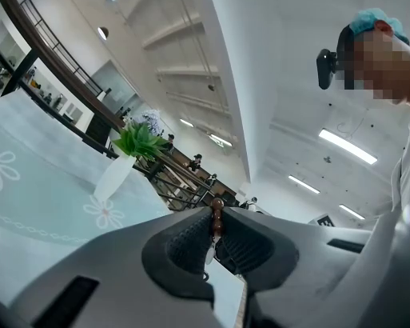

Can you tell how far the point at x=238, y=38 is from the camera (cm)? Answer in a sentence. From the lens, the point at x=238, y=38 is about 92 cm away.
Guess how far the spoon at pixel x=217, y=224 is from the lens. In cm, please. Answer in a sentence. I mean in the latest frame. The spoon at pixel x=217, y=224 sits 10 cm from the camera.
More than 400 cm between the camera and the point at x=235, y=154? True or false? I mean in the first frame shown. True.
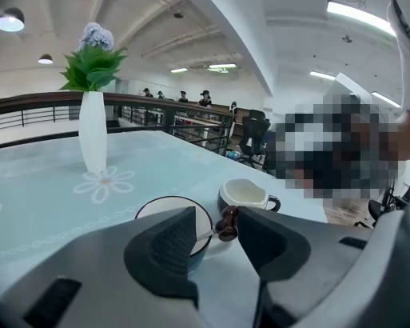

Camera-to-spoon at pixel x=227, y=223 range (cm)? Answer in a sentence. The estimated depth of the spoon at pixel x=227, y=223 from the camera is 10 cm.
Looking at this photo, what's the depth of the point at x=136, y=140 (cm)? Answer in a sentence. The estimated depth of the point at x=136, y=140 from the camera is 58 cm.
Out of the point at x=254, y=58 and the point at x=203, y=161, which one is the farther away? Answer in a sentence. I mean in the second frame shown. Measured from the camera, the farther of the point at x=254, y=58 and the point at x=203, y=161 is the point at x=254, y=58.
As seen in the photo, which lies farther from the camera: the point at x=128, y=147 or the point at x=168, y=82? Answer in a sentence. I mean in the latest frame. Between the point at x=128, y=147 and the point at x=168, y=82, the one lying at greater depth is the point at x=168, y=82.
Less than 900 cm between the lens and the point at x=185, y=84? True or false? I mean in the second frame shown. True.
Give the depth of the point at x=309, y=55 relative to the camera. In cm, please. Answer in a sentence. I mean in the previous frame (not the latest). In camera coordinates, the point at x=309, y=55 has a depth of 119 cm.
